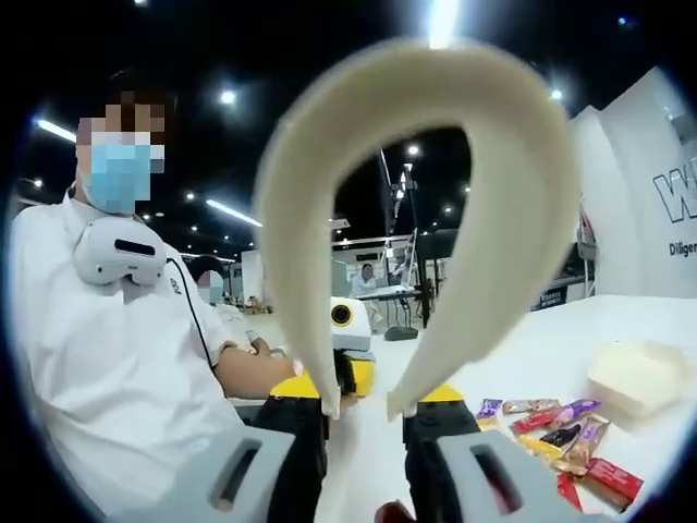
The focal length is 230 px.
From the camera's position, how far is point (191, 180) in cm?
270.9

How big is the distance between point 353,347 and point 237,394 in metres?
0.231

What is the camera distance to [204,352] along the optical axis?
27.8cm

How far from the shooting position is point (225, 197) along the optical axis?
348.7cm

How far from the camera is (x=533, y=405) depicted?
0.188 m

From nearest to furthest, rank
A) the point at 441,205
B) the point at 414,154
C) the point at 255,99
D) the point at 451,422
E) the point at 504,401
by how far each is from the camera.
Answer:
1. the point at 451,422
2. the point at 504,401
3. the point at 255,99
4. the point at 414,154
5. the point at 441,205

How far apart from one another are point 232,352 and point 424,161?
360.0 centimetres

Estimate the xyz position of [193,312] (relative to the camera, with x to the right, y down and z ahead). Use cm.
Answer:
(-26.1, 6.0, 28.3)

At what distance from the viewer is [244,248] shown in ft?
16.736

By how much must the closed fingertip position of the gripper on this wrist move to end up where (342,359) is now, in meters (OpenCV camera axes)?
(-0.032, 0.038, 0.110)

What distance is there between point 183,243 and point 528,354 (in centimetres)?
647.0

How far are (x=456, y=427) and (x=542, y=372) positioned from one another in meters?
0.360

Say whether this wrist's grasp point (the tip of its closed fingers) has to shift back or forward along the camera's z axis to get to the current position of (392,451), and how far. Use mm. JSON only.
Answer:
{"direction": "forward", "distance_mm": 59}

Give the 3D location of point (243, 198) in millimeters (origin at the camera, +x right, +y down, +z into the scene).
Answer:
(-2177, -1383, 3675)

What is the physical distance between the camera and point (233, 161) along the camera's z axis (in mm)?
2635

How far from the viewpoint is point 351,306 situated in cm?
26.8

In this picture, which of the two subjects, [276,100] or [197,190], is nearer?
[276,100]

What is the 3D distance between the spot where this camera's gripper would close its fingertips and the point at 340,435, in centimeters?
17.3

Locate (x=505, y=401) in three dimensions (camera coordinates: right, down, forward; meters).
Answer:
(0.193, 0.171, 0.227)

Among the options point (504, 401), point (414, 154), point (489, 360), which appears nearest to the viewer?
point (504, 401)

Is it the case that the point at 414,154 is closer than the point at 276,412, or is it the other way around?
the point at 276,412

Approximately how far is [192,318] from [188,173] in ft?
12.075

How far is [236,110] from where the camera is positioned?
1.758 meters

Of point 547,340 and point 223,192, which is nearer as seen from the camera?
point 547,340

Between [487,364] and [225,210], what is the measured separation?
4848 mm

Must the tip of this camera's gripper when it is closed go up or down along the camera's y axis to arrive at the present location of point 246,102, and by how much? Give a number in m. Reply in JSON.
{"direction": "up", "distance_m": 1.862}

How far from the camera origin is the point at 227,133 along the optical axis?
206.3 centimetres
